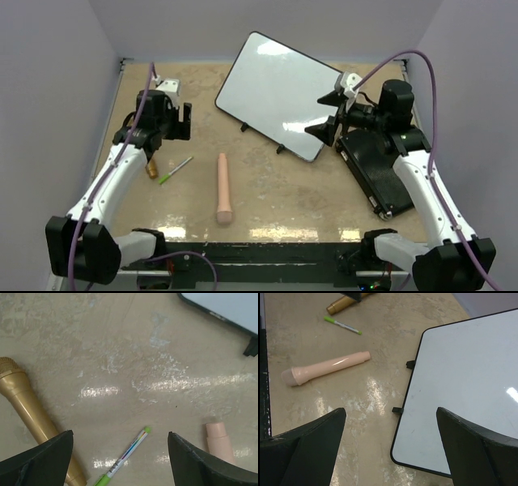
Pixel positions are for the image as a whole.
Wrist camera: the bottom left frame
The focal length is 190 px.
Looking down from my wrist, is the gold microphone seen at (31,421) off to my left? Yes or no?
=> Yes.
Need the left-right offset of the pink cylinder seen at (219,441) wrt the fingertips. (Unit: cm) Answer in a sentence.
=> The lateral offset of the pink cylinder seen at (219,441) from the gripper fingertips is 13.6 centimeters right.
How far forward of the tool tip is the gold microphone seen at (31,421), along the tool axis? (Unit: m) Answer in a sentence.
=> In the gripper's forward direction, the gap from the tips to the gold microphone seen at (31,421) measures 0.084 meters.
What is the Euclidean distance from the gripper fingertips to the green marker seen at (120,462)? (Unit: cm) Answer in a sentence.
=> The green marker seen at (120,462) is located 16.2 centimeters from the end effector's fingertips.
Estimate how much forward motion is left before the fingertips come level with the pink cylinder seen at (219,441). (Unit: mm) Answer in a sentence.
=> Counting only the direction the gripper points, the pink cylinder seen at (219,441) is ahead of the jaw tips by 55 millimeters.
